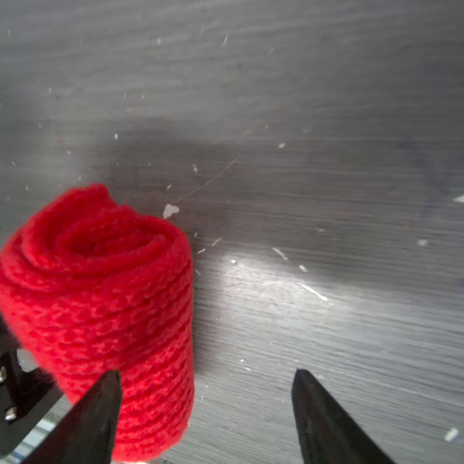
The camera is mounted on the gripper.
To line the hand up with the fabric near x=92, y=277, how far left or right, and how far up or down, in mm? Positive means right and up.
Answer: -46, +32
What is the depth gap between the gripper fingertips and the fabric near x=92, y=277, along the approach direction only, in mm?
Answer: 15
